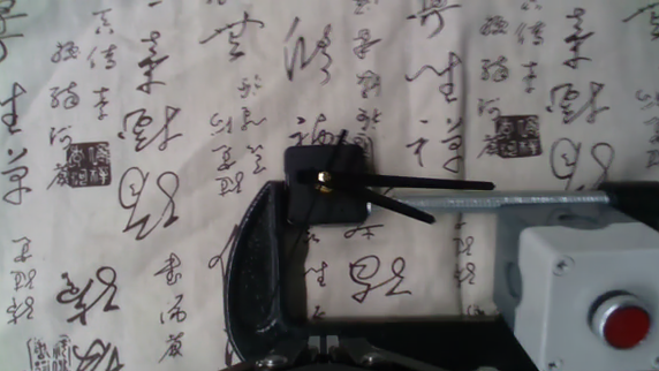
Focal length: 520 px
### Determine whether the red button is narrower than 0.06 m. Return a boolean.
True

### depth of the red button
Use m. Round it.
0.26

